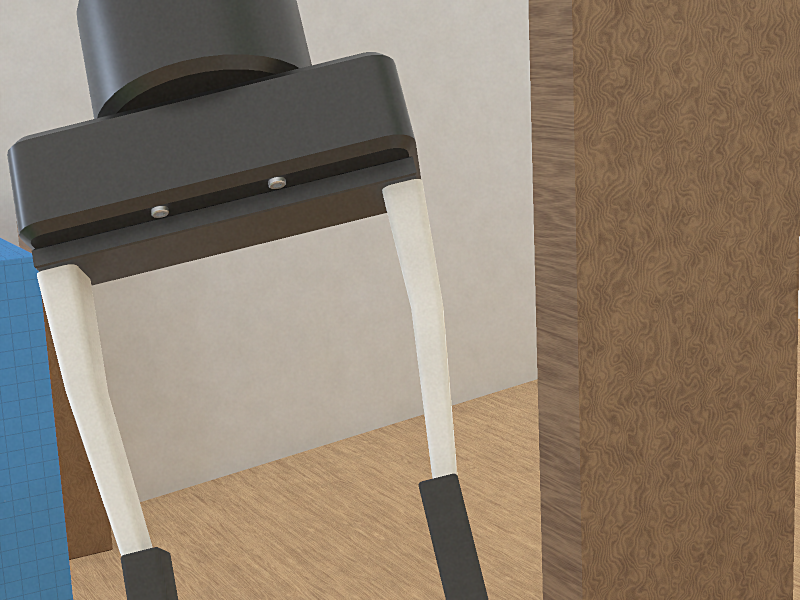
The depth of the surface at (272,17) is 0.4 m.
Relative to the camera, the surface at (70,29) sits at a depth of 3.3 m.
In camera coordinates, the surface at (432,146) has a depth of 4.2 m.
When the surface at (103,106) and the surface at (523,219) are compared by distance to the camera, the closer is the surface at (103,106).
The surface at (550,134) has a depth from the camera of 2.1 m.
